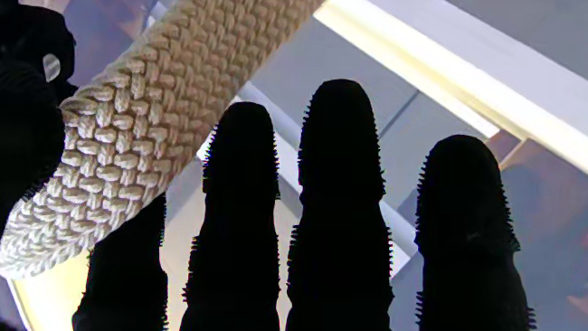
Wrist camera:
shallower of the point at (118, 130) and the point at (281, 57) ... point at (118, 130)
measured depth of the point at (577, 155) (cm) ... 36.6
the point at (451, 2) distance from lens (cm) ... 41.6
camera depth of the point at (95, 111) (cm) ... 9.8
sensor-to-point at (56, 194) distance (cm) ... 10.1
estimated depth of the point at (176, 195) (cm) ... 50.2
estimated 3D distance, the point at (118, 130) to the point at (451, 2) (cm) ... 37.6
